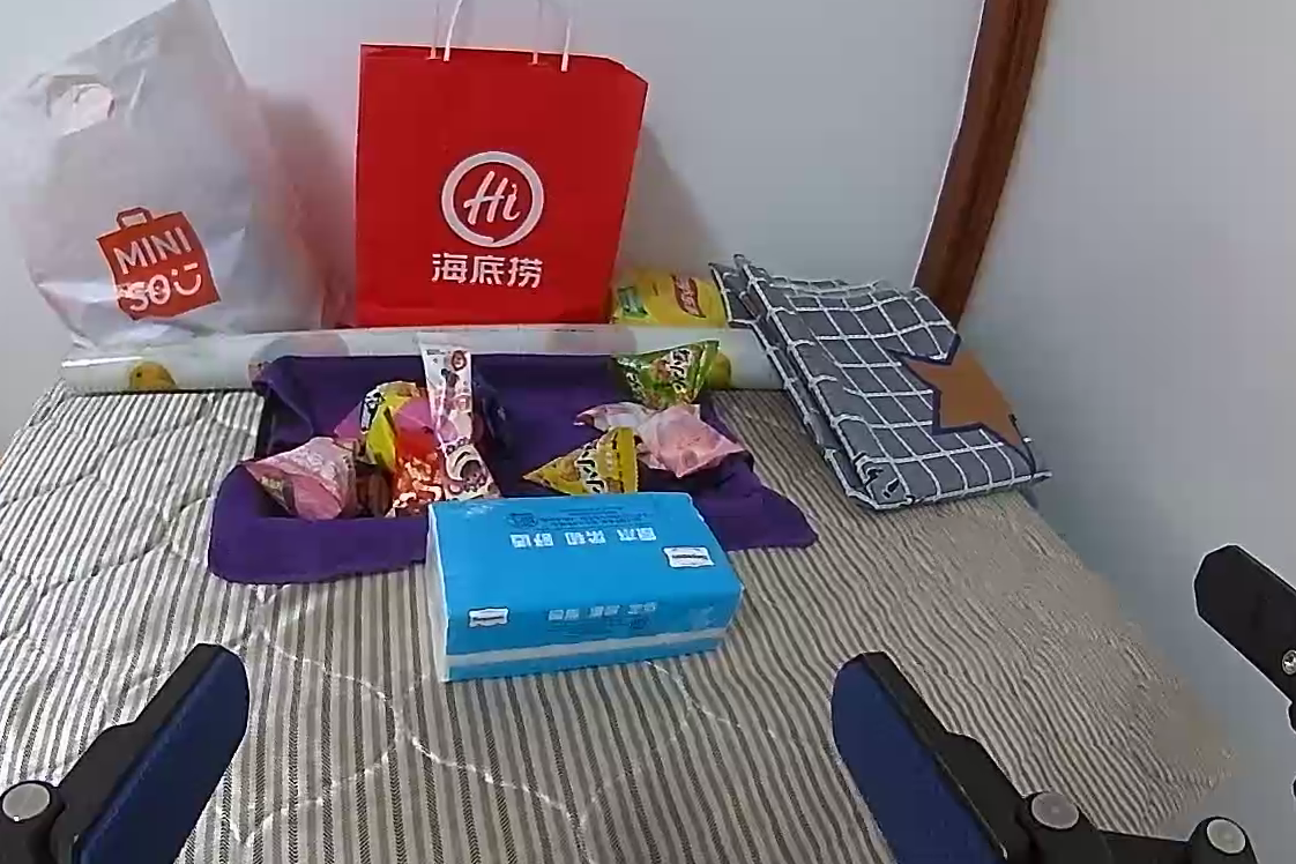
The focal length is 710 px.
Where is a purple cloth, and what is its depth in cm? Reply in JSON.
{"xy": [529, 400], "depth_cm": 58.3}
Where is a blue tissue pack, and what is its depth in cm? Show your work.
Location: (536, 582)
Edge pixels: (429, 593), (729, 564)
Apparent size = √((729 - 429)² + (593 - 564)²) = 301 px
True size ≈ 15.8 cm
Distance = focal length · true size / apparent size = 710 · 15.8 / 301 = 37.3 cm
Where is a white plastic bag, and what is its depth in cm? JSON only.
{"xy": [144, 186], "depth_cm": 45.3}
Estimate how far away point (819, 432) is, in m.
0.57
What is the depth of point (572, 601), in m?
0.34
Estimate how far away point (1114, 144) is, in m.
0.50
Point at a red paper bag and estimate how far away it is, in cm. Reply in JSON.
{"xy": [491, 165], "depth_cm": 54.4}
